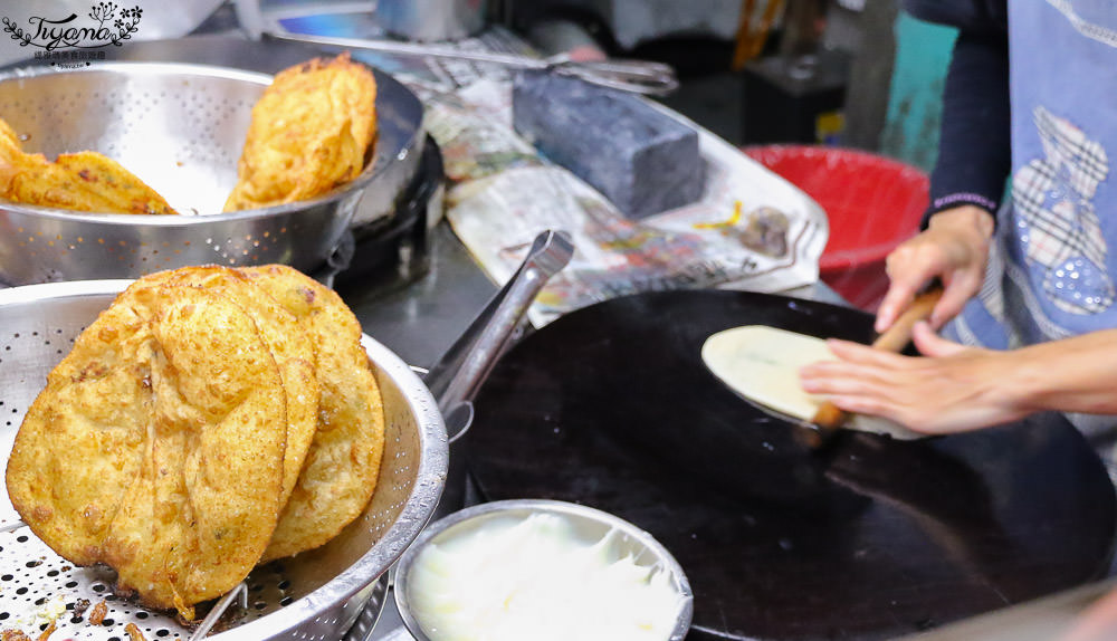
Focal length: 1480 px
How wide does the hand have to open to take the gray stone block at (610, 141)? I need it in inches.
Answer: 3.3 inches
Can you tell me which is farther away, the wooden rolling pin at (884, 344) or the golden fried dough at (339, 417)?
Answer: the wooden rolling pin
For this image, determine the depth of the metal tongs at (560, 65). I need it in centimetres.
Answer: 135.0 centimetres
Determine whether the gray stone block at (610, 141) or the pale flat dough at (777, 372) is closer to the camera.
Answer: the pale flat dough
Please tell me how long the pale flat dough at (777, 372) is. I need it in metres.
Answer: 0.177 metres
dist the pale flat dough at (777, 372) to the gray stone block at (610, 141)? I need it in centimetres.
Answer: 28.2 centimetres
